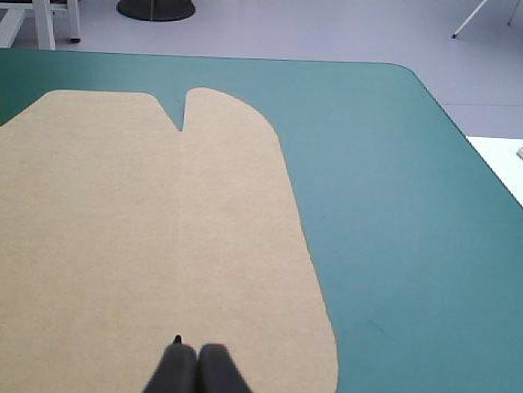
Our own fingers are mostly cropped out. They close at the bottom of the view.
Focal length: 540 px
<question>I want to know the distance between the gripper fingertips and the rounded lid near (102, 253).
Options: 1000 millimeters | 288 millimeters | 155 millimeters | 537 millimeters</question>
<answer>288 millimeters</answer>
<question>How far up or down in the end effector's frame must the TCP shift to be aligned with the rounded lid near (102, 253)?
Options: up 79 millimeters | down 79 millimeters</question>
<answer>down 79 millimeters</answer>
